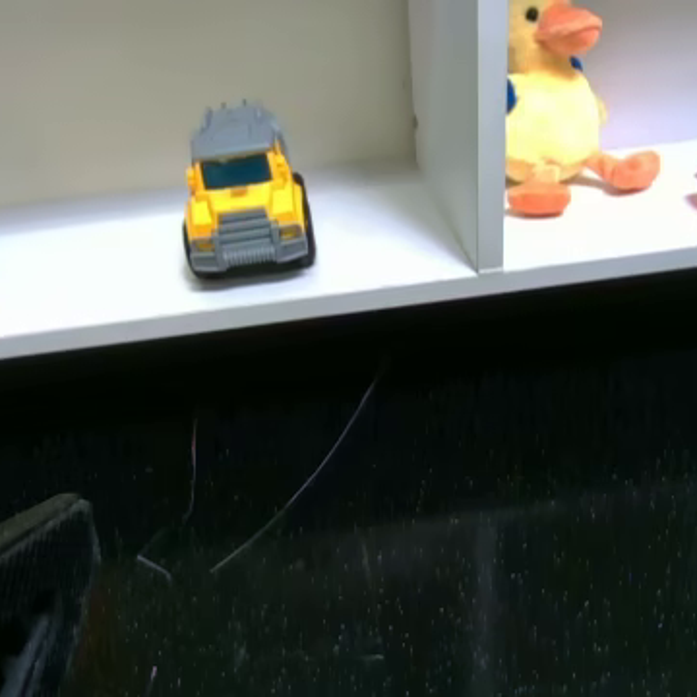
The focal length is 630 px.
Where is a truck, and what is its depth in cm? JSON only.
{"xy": [246, 229], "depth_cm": 29.2}
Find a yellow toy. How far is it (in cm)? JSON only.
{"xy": [556, 113], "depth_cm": 34.1}
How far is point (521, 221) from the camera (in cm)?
34.4
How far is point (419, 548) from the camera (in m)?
0.287
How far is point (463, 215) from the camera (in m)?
0.321
